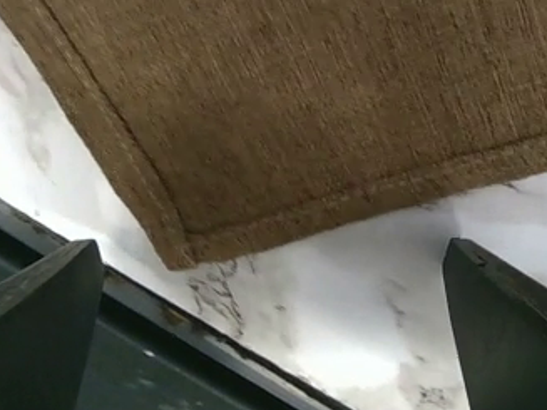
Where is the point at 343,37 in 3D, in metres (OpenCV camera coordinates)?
(0.014, -0.032, 0.124)

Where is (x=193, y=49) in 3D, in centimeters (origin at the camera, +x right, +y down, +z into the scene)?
(-1.6, -3.1, 13.0)

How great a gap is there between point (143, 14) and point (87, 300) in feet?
0.203

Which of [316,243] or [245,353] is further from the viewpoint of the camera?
[245,353]

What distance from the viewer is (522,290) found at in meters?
0.109

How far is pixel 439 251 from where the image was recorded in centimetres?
15.2

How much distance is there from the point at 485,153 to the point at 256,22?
0.053 meters

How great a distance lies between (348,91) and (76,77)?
5.7 cm

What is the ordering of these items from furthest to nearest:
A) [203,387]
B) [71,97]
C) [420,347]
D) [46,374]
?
[203,387] > [420,347] > [71,97] > [46,374]

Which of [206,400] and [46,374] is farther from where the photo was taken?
[206,400]

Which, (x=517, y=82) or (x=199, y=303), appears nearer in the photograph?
(x=517, y=82)

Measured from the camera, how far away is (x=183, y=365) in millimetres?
186

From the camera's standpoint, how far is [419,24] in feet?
0.396

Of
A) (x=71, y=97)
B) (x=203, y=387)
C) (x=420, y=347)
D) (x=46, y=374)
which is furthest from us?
(x=203, y=387)

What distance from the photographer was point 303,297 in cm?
16.5

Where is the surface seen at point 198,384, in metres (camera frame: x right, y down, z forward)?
(-0.021, 0.050, 0.189)

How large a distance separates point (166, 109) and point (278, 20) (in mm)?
32

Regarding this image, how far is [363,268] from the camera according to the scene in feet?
0.516

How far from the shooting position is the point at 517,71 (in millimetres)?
124

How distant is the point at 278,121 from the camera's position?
0.449 ft

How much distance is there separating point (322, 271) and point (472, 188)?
0.042 metres

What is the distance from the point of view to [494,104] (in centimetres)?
12.8

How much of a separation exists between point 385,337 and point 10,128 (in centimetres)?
10.4
